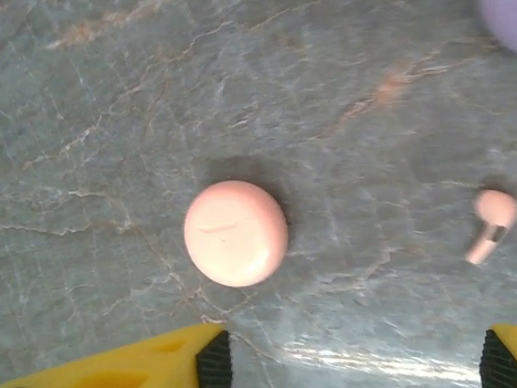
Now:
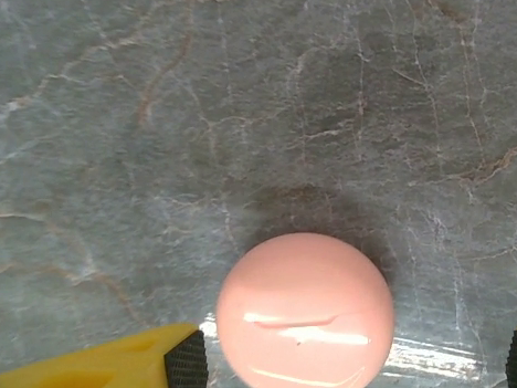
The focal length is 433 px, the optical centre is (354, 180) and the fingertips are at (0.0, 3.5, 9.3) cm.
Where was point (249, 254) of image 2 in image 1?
[200, 195]
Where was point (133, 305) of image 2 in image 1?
[151, 242]
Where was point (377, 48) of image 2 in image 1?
[259, 70]
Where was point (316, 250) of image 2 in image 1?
[232, 186]
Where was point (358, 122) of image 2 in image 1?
[256, 113]
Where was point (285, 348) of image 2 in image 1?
[218, 245]
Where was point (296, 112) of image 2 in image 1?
[223, 113]
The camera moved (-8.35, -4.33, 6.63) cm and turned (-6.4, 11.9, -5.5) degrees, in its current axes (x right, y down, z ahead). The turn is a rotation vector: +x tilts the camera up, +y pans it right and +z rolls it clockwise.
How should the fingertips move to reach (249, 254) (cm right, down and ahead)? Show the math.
In image 1: (200, 195)
Lens distortion: small
With the camera's turn undone = (200, 195) rotated by (6.4, -11.9, 5.5) degrees = (90, 124)
Parallax in x = 90 - 249 = -159 px
Pixels from centre = 90 - 354 = -264 px
Depth = (focal length × move right - pixels from centre × move ahead) / parallax = (433 × (-8.35) - (-264) × 6.63) / (-159) = (-3615.55 - (-1750.32)) / (-159) = -1865.23 / (-159) = 11.7 cm
Right of the camera = (x - centre x) × depth / focal length = (249 - 354) × 11.7 / 433 = -2.8 cm
Down from the camera = (y - centre y) × depth / focal length = (254 - 180) × 11.7 / 433 = 2.0 cm
Offset = (right, down, depth) - fingertips = (-2.8, 2.0, 11.7) - (0.0, 3.5, 9.3) = (-2.8, -1.5, 2.4) cm
Between the fingers? no
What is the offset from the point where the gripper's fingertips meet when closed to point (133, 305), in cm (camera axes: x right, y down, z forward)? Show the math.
In image 1: (151, 242)
Lens distortion: small
With the camera's turn undone = (151, 242) rotated by (6.4, -11.9, 5.5) degrees = (26, 171)
Parallax in y = 171 - 305 = -134 px
Pixels from centre = 171 - 180 = -9 px
Depth = (focal length × move down - pixels from centre × move ahead) / parallax = (433 × (-4.33) - (-9) × 6.63) / (-134) = (-1874.89 - (-59.67)) / (-134) = -1815.22 / (-134) = 13.5 cm
Right of the camera = (x - centre x) × depth / focal length = (133 - 354) × 13.5 / 433 = -6.9 cm
Down from the camera = (y - centre y) × depth / focal length = (305 - 180) × 13.5 / 433 = 3.9 cm
Offset = (right, down, depth) - fingertips = (-6.9, 3.9, 13.5) - (0.0, 3.5, 9.3) = (-6.9, 0.4, 4.2) cm
Between the fingers? no
